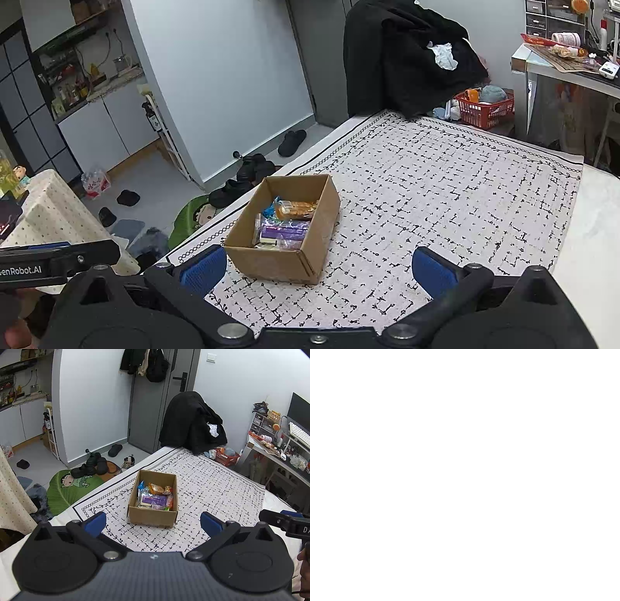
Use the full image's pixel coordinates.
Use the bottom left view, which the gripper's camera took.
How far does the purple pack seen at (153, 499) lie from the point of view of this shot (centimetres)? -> 50.8
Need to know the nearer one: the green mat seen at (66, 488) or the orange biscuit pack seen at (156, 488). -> orange biscuit pack
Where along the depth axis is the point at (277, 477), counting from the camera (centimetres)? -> 90.7
